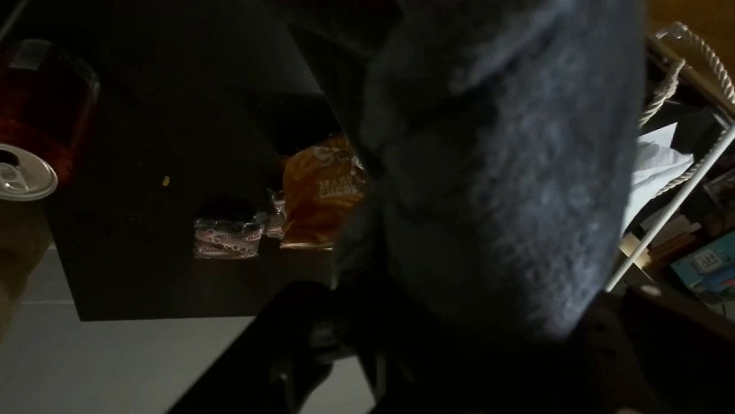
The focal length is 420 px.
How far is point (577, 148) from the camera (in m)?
0.080
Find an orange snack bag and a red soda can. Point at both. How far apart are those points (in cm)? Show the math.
Orange snack bag: at (319, 195), depth ≈ 41.8 cm
Red soda can: at (46, 103), depth ≈ 28.2 cm
Gap in the image plane ≈ 17.6 cm
Depth gap = 41.8 - 28.2 = 13.6 cm
Straight-line distance = sqrt(gap in the image plane^2 + depth gap^2) = sqrt(17.6^2 + 13.6^2) = 22.2 cm
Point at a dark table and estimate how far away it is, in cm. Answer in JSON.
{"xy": [144, 259], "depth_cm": 55.3}
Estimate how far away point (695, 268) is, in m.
1.242
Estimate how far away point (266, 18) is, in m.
0.349
